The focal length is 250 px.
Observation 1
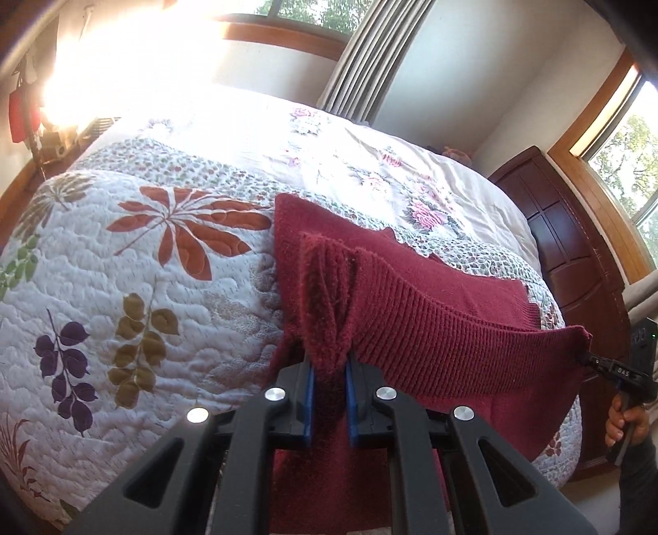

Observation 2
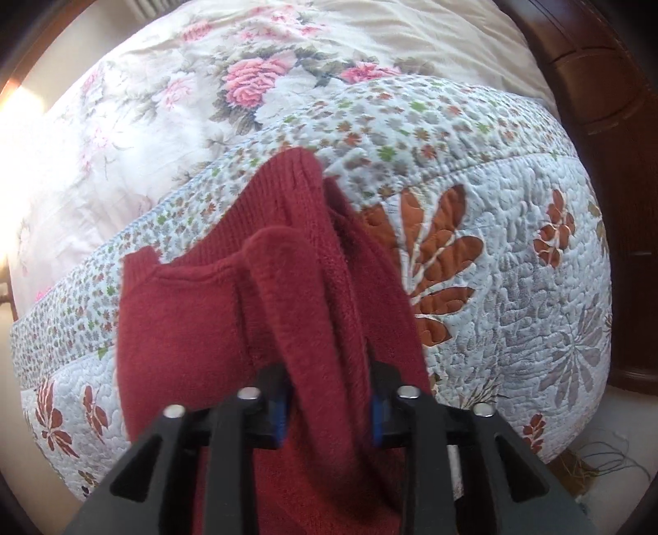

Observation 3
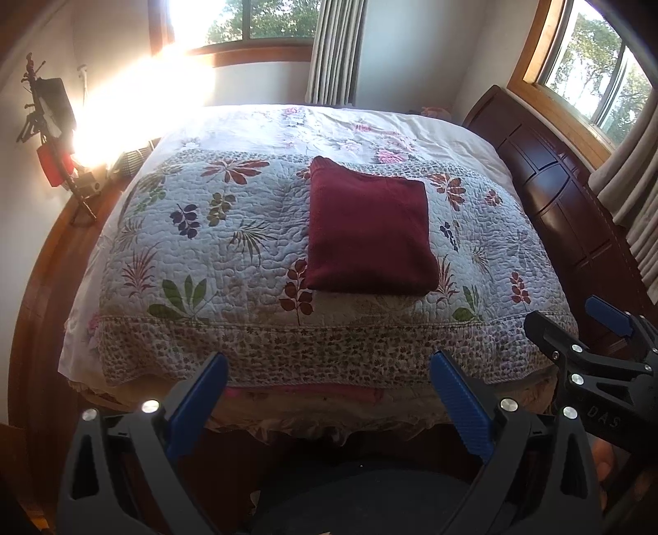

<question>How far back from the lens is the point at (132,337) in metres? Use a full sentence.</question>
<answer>The camera's distance to the point at (132,337) comes out to 0.381 m.</answer>
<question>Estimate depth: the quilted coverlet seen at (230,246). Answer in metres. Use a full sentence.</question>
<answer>The image puts the quilted coverlet seen at (230,246) at a depth of 0.458 m.</answer>
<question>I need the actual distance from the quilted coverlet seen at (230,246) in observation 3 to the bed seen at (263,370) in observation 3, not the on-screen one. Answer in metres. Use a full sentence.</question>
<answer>The bed seen at (263,370) in observation 3 lies at a distance from the quilted coverlet seen at (230,246) in observation 3 of about 0.249 m.</answer>
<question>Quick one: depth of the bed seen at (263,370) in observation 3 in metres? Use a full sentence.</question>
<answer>From the look of it, the bed seen at (263,370) in observation 3 is 0.462 m from the camera.</answer>
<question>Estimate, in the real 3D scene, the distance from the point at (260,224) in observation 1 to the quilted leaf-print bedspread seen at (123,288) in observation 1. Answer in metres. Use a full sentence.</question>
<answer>A string stretched from the point at (260,224) in observation 1 to the quilted leaf-print bedspread seen at (123,288) in observation 1 would measure 0.154 m.</answer>
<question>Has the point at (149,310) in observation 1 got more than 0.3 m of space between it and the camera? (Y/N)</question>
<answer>N.</answer>
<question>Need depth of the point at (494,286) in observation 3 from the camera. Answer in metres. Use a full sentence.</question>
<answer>The depth of the point at (494,286) in observation 3 is 0.574 m.</answer>
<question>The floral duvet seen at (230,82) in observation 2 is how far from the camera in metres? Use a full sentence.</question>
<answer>The floral duvet seen at (230,82) in observation 2 has a depth from the camera of 0.329 m.</answer>
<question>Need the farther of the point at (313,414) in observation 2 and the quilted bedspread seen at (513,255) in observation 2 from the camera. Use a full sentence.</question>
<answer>Between the point at (313,414) in observation 2 and the quilted bedspread seen at (513,255) in observation 2, the object deeper in the scene is the quilted bedspread seen at (513,255) in observation 2.</answer>
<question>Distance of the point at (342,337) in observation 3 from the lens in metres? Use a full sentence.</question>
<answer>Measured from the camera, the point at (342,337) in observation 3 is 0.459 m away.</answer>
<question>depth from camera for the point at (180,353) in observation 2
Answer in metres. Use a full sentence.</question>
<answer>Measured from the camera, the point at (180,353) in observation 2 is 0.128 m away.</answer>
